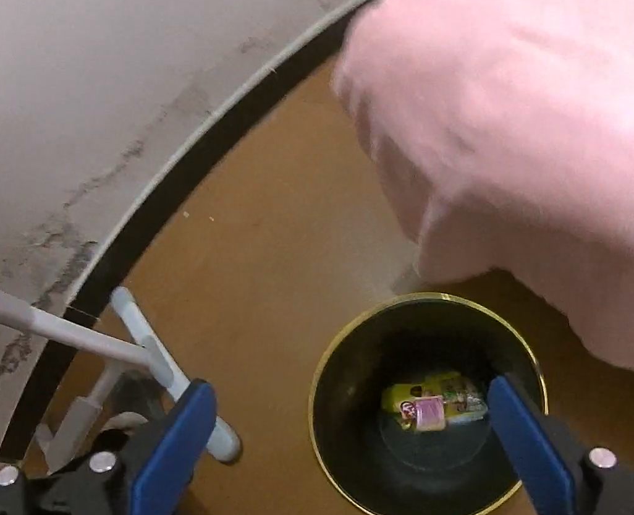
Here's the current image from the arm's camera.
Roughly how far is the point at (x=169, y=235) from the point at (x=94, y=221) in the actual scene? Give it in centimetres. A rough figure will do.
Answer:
I get 20cm.
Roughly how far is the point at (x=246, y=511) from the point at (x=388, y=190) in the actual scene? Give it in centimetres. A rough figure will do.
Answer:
I get 60cm.
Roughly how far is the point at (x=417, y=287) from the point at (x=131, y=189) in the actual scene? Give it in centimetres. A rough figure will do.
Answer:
I get 67cm.
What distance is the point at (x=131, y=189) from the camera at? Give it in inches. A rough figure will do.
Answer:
32in, roughly.
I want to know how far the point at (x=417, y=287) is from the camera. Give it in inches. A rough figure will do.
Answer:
The point at (x=417, y=287) sits about 25in away.
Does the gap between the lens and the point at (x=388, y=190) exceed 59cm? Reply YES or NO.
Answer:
NO
